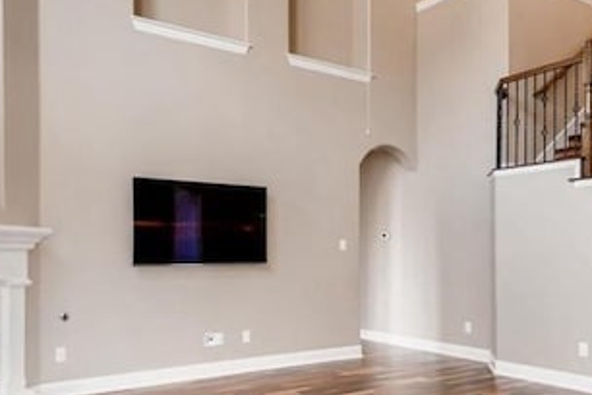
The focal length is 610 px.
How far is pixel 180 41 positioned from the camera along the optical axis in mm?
5844

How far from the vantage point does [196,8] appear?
6.24 m

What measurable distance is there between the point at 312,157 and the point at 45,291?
300cm

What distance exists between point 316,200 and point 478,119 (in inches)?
79.1

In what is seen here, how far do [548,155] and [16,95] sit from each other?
519cm

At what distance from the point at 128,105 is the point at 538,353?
4309 mm

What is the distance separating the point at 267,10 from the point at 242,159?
5.14 ft

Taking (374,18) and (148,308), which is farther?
(374,18)

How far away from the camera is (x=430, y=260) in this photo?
7.28m

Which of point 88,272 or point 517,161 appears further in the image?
point 517,161

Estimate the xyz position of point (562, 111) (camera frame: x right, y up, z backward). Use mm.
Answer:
(3001, 955, -6919)

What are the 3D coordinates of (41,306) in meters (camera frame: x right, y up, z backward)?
(-2.03, -0.88, -4.89)

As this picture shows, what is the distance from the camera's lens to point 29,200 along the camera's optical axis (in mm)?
4881

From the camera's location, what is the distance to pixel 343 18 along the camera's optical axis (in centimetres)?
731

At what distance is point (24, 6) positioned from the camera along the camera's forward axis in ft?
16.2

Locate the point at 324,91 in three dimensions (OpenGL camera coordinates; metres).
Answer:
(0.31, 1.13, -6.76)

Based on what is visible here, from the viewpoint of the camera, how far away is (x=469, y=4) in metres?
7.01

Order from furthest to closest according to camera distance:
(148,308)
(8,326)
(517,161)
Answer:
(517,161), (148,308), (8,326)

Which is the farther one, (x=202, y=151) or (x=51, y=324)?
(x=202, y=151)

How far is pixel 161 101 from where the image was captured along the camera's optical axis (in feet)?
18.6

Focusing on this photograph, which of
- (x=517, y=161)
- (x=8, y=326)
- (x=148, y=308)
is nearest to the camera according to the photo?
(x=8, y=326)

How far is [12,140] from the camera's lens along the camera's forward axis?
4751 mm

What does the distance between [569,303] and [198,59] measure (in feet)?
13.3
